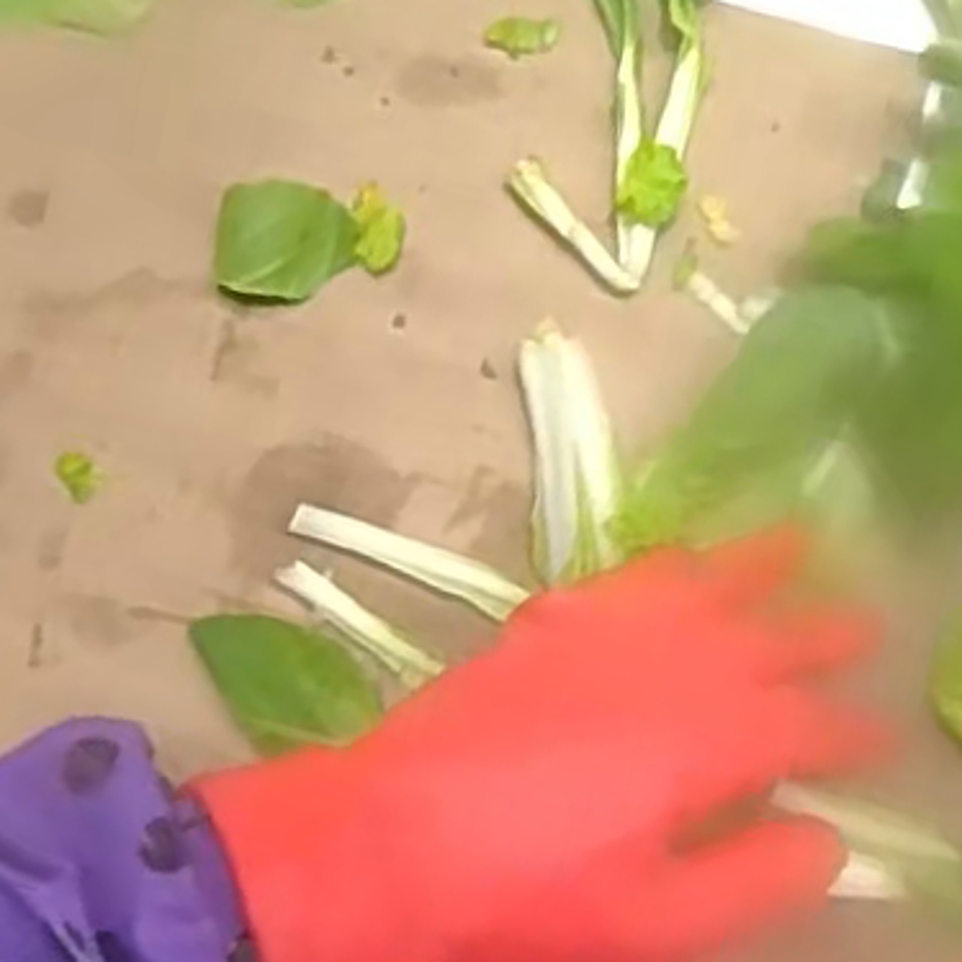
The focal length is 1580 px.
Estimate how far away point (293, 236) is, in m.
0.459
